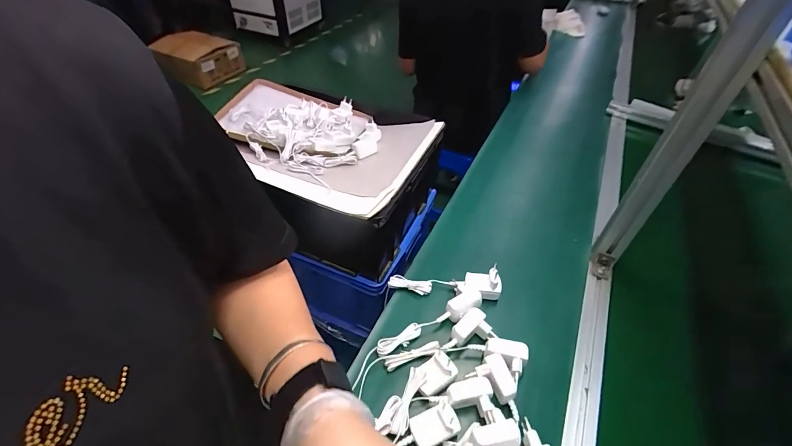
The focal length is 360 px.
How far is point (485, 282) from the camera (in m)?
0.593
